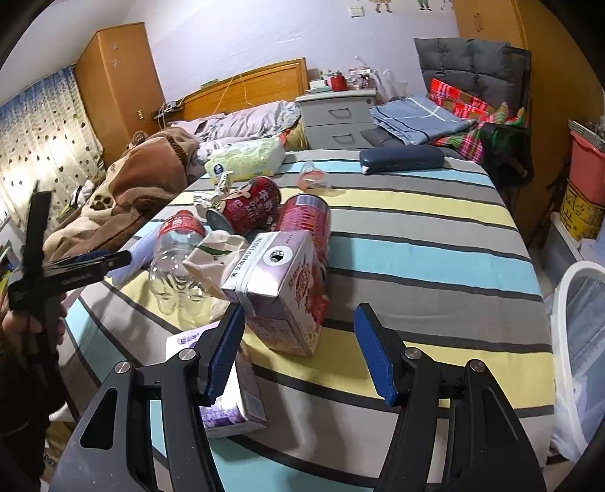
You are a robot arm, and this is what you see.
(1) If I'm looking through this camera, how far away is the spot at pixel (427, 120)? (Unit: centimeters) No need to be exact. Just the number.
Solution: 58
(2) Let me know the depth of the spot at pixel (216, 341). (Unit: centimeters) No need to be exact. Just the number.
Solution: 8
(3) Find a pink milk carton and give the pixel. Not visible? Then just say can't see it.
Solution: (283, 291)
